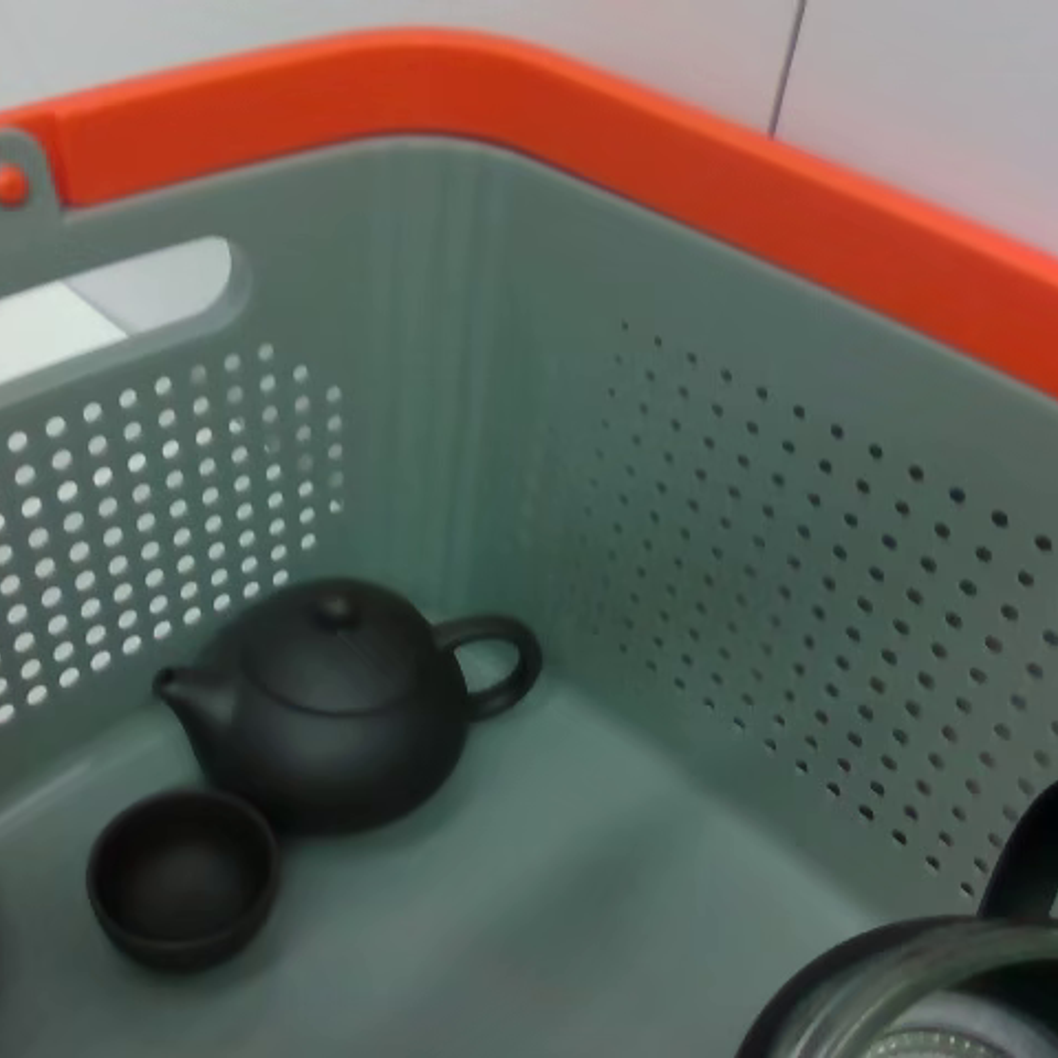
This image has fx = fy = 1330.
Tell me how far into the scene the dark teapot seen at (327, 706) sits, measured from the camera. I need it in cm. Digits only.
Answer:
35
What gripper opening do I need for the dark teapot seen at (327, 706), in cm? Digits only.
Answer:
8
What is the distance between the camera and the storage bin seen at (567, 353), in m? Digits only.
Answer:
0.36
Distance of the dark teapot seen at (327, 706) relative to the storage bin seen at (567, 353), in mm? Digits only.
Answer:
114
